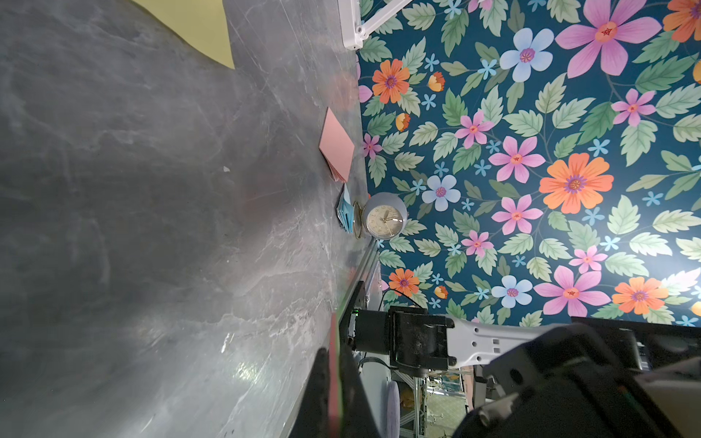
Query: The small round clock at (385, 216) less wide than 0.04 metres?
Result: no
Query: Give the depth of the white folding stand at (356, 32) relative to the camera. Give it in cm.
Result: 43.4 centimetres
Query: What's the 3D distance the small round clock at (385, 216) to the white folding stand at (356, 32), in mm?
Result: 314 millimetres
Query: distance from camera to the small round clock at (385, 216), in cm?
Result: 47.4 centimetres
